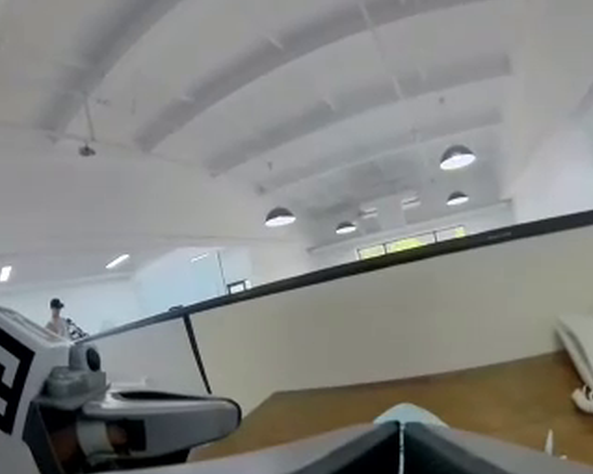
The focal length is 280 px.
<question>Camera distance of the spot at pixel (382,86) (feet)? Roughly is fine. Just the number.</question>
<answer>12</answer>
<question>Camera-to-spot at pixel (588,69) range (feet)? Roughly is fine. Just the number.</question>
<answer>5</answer>
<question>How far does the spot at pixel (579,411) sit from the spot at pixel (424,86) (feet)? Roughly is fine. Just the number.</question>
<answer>15</answer>
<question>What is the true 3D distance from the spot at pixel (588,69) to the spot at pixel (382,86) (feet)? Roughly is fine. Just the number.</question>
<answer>9</answer>
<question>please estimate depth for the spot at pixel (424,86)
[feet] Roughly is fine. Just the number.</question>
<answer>12</answer>
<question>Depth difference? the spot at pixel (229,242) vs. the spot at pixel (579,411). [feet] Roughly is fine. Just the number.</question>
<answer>17</answer>
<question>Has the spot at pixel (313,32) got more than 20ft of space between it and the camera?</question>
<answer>no</answer>
